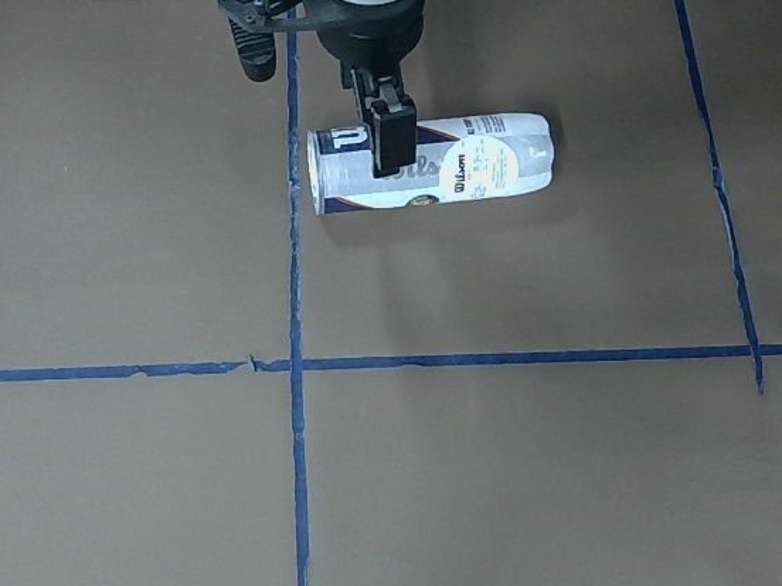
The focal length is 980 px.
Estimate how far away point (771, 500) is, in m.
0.81
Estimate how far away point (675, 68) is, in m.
0.97
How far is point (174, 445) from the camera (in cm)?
80.5
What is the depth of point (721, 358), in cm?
85.1
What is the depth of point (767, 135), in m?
0.95
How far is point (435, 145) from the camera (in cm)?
84.8
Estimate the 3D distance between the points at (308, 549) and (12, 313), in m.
0.32
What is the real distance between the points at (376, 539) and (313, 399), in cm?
12.4
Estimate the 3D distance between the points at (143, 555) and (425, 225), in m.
0.37
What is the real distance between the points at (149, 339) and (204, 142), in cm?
19.8
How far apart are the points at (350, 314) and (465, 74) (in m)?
0.28
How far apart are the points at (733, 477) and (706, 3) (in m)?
0.49
